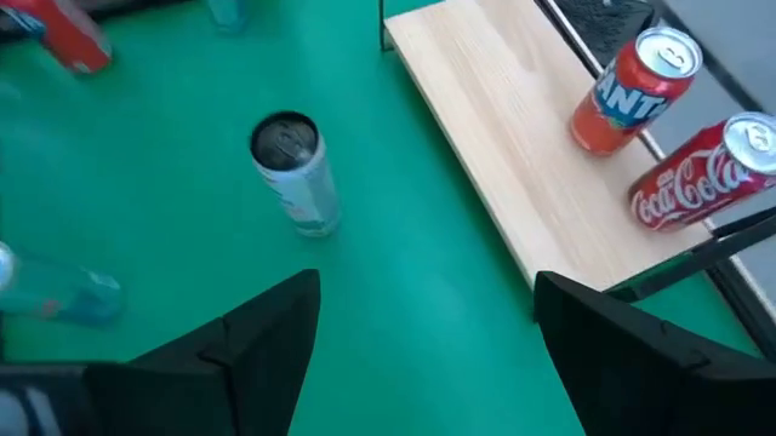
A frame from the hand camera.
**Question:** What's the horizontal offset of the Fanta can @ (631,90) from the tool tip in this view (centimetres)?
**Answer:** 19.4 cm to the right.

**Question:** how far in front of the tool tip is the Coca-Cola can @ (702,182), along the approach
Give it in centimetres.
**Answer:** Approximately 20.9 cm.

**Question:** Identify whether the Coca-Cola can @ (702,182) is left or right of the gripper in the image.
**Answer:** Right.

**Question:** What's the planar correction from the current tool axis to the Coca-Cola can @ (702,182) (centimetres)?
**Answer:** 24.0 cm to the right / 2.6 cm down.

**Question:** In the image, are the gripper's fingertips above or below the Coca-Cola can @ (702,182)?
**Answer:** Below.

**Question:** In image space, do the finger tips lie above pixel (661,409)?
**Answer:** Yes.

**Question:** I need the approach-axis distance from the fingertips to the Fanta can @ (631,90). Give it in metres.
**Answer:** Approximately 0.256 m.

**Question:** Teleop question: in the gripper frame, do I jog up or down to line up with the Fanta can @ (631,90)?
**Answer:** Up.

